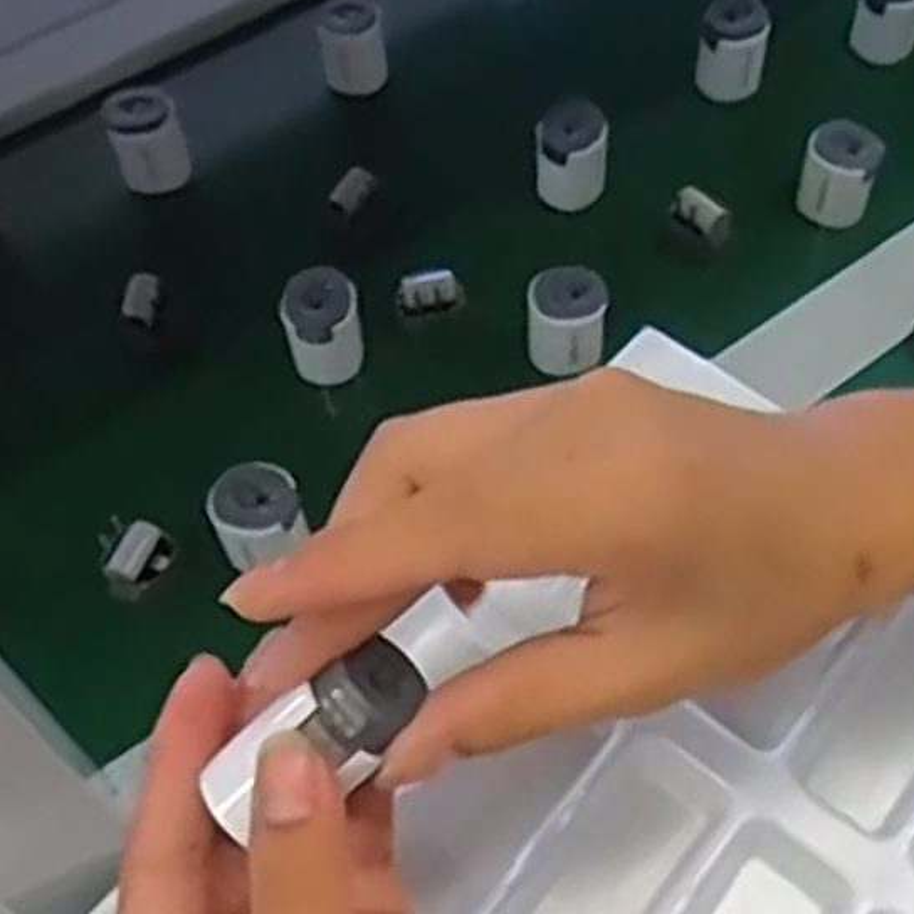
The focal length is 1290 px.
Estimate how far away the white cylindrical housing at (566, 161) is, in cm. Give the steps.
Edges: (571, 96), (571, 213)
Real span ≈ 5.1 cm
Apparent span = 213 - 96 = 117 px
Distance from the camera = focal length · real span / apparent span = 1290 · 5.1 / 117 = 56.2 cm
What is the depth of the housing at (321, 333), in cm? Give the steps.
Edges: (313, 267), (330, 387)
Real span ≈ 4.9 cm
Apparent span = √((330 - 313)² + (387 - 267)²) = 121 px
Distance from the camera = focal length · real span / apparent span = 1290 · 4.9 / 121 = 52.2 cm
